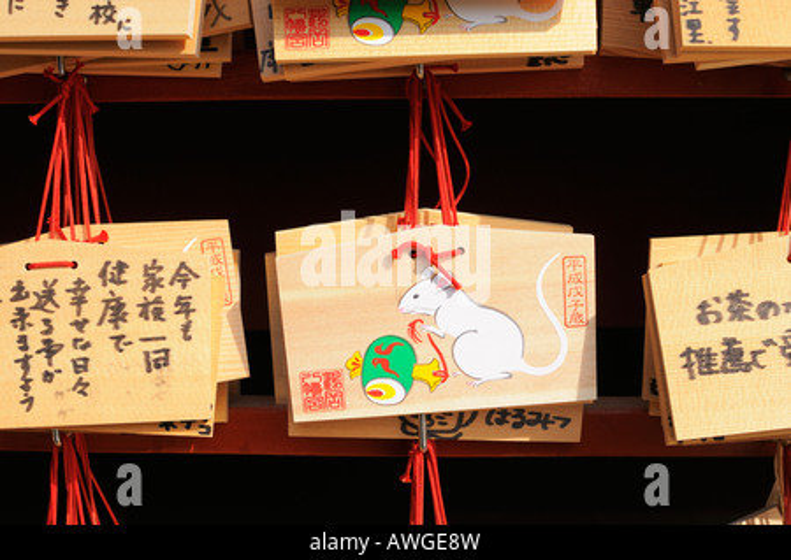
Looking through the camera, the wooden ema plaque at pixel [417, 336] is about 25.1 inches away.
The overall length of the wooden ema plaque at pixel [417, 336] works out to 5.4 inches.
